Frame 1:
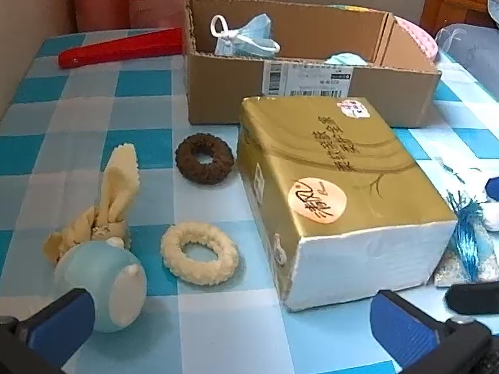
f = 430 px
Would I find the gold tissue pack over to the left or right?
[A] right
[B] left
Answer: A
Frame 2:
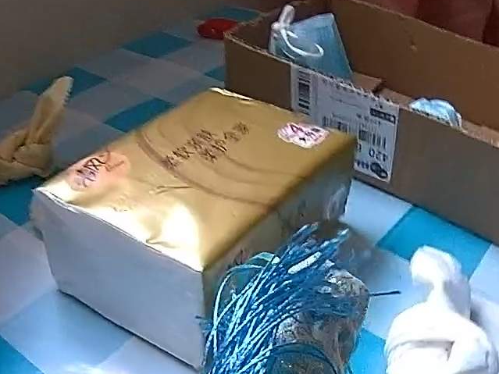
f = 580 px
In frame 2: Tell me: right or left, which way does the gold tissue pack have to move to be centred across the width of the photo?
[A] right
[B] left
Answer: A
